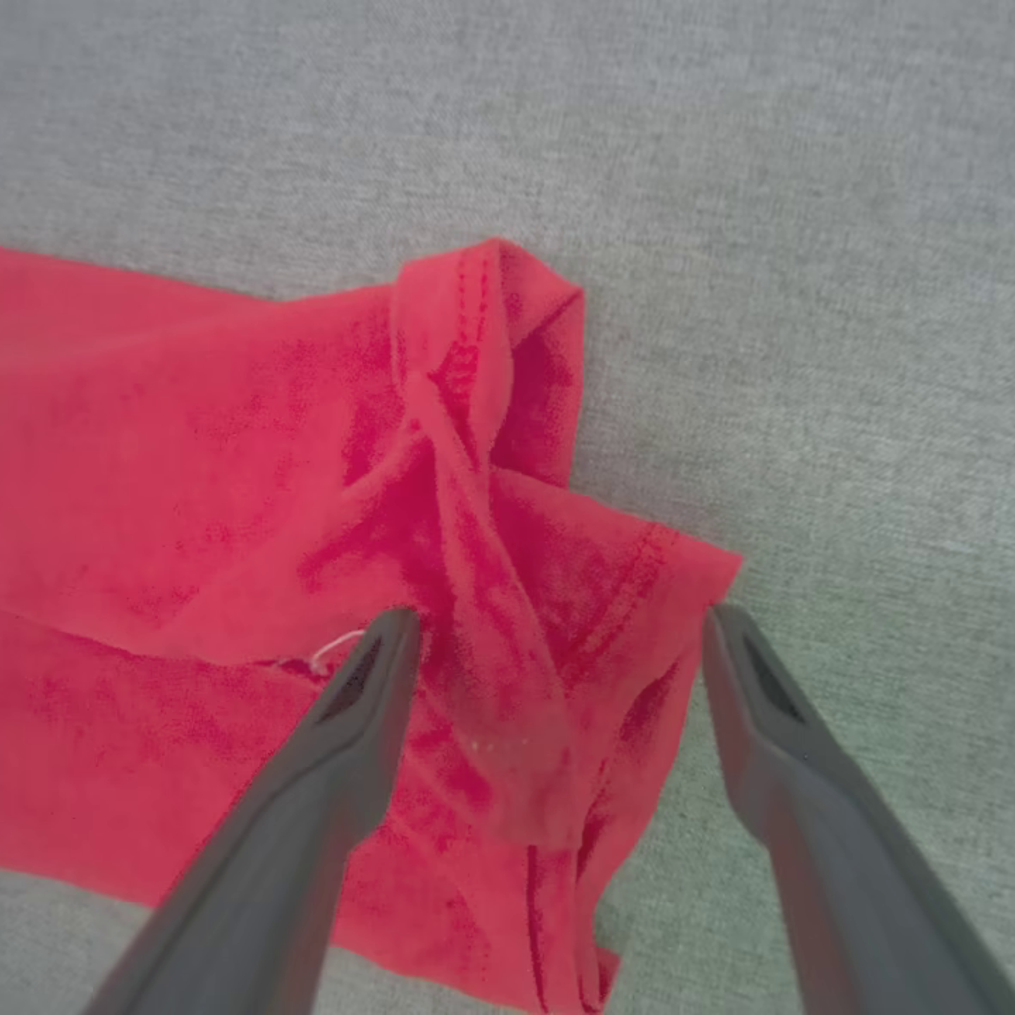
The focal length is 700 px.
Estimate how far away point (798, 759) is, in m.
0.077
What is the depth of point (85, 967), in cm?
17.1
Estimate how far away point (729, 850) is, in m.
0.141
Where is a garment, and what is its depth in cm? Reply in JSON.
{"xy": [45, 491], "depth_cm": 14.7}
